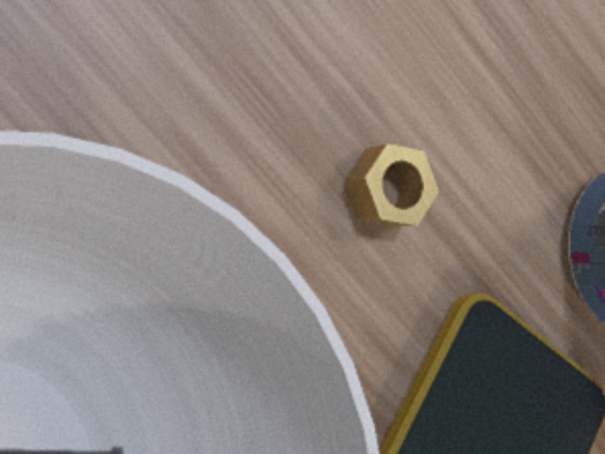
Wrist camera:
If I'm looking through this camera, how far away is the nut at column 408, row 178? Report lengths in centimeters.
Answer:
33.0 centimeters.
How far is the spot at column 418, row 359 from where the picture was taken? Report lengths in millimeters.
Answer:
337 millimeters.
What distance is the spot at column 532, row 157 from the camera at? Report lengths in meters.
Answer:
0.365 meters.
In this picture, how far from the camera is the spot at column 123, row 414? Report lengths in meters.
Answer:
0.277 meters.
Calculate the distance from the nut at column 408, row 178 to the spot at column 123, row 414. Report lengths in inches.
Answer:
5.0 inches.
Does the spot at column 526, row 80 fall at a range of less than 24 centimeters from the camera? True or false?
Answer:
False.
